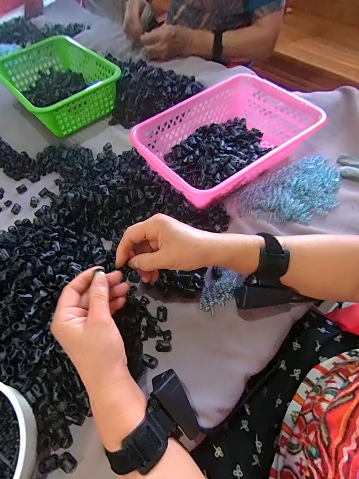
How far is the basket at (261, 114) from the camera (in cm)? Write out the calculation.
Opposite edges: (158, 174), (293, 93)
True size: about 30.4 cm
Apparent size = sqrt((293 - 158)^2 + (174 - 93)^2) = 157 px
Focal length: about 230 px
Distance from the camera = focal length * true size / apparent size = 230 * 30.4 / 157 = 44.5 cm
